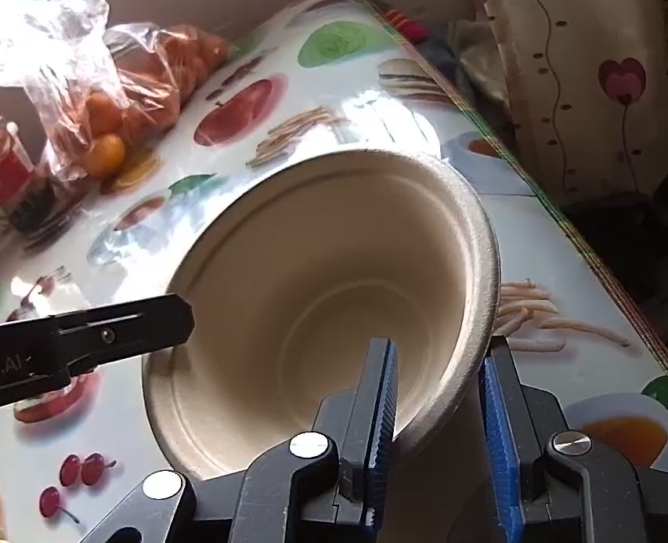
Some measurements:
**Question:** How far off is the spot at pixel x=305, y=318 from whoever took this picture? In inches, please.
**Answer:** It's about 7.8 in away.

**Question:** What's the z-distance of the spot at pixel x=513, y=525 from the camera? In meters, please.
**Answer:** The camera is 0.068 m from the spot at pixel x=513, y=525.

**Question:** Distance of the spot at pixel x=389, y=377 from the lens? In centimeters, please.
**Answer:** That's 10.5 cm.

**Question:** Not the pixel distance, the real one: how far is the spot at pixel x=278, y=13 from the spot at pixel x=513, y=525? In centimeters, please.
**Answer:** approx 58.4 cm

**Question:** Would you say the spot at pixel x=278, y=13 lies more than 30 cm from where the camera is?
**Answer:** yes

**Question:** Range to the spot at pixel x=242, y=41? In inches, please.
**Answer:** Depth: 20.6 in.

